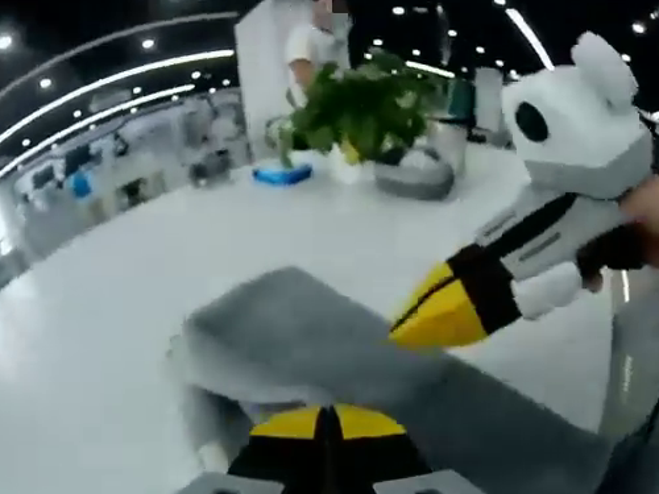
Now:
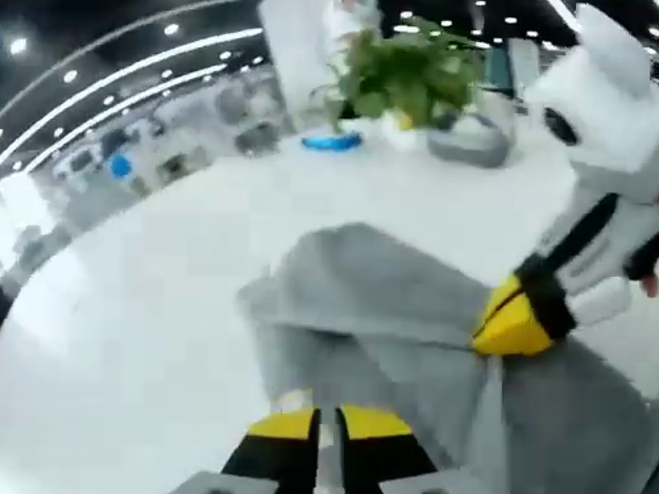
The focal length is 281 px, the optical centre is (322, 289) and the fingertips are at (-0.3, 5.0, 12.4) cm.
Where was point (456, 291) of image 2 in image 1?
[372, 335]
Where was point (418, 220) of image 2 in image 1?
[350, 260]
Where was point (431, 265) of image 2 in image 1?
[353, 312]
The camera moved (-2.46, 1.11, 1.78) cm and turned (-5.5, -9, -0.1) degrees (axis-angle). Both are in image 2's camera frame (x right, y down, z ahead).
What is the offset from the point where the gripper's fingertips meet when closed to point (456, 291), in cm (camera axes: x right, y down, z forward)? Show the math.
In image 1: (372, 335)
Lens distortion: too large to triangulate
Depth: about 20.1 cm
Right of the camera: about 10.5 cm
Down from the camera: about 0.2 cm
Offset = (right, down, depth) - fingertips = (10.5, 0.2, 20.1) - (-0.3, 5.0, 12.4) = (10.8, -4.8, 7.7) cm
Would the fingertips close on that exact spot? no
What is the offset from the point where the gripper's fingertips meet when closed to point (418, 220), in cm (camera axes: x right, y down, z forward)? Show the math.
In image 1: (350, 260)
Lens distortion: too large to triangulate
Depth: about 31.9 cm
Right of the camera: about 11.6 cm
Down from the camera: about -8.3 cm
Offset = (right, down, depth) - fingertips = (11.6, -8.3, 31.9) - (-0.3, 5.0, 12.4) = (11.9, -13.3, 19.5) cm
Would the fingertips close on that exact spot? no
